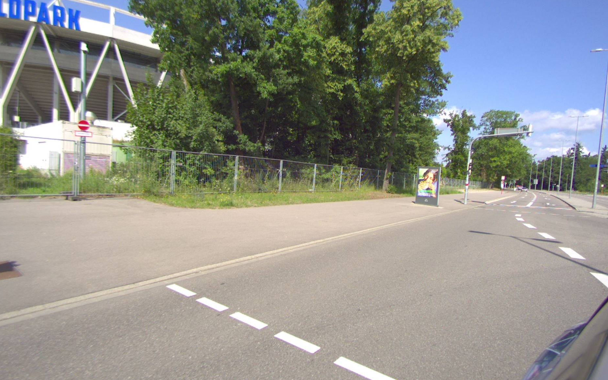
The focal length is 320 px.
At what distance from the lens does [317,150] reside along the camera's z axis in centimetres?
2724

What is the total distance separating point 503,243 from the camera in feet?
28.0

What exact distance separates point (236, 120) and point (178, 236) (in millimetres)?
13106

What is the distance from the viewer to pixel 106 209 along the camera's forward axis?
32.4ft

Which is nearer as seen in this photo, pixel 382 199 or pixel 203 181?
pixel 203 181

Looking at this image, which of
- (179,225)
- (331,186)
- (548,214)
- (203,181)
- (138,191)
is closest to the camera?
(179,225)

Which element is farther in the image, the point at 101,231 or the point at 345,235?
the point at 345,235

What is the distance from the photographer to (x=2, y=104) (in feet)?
160

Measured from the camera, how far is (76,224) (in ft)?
24.8

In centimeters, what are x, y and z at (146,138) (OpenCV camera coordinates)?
(-752, -235, 1528)

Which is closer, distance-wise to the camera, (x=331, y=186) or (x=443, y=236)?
(x=443, y=236)

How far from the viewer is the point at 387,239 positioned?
8.35 m

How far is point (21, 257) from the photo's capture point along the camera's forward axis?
4994 millimetres

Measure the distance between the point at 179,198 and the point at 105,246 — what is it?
6.91 meters

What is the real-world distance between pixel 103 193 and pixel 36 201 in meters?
2.39

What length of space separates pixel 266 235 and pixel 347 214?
5.46 metres

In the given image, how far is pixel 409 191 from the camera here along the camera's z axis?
31457mm

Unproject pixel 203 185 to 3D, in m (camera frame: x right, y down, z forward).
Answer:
(-5.15, -0.20, 16.45)

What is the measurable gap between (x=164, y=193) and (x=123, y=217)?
4.53 meters

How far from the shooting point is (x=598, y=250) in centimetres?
802

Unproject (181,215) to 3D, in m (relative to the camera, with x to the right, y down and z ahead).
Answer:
(-3.73, 0.74, 9.78)

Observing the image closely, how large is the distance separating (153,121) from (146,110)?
1.90 feet

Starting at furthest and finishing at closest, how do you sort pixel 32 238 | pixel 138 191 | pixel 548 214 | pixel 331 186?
pixel 331 186, pixel 548 214, pixel 138 191, pixel 32 238
